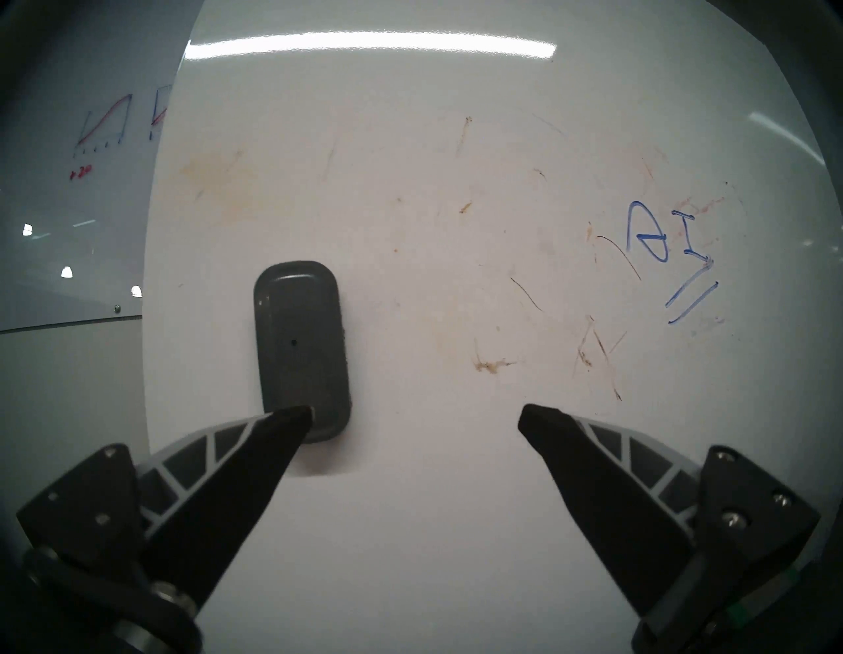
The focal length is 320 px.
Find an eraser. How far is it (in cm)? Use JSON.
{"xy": [301, 347], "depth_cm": 22.3}
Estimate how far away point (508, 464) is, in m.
0.259
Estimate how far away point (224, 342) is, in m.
0.239
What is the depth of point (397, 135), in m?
0.274
